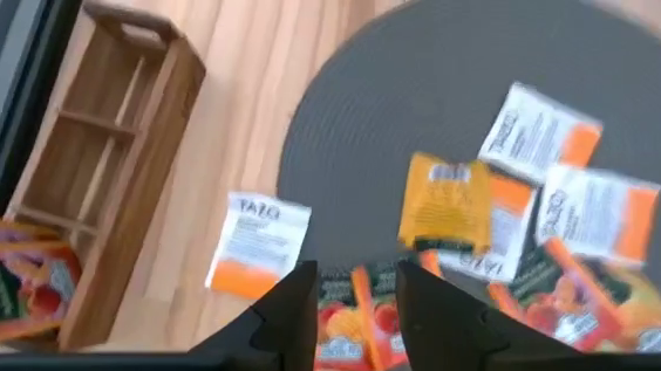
What's the grasp width for the yellow sachet? Answer in mm. No need to be exact. roughly 64 mm
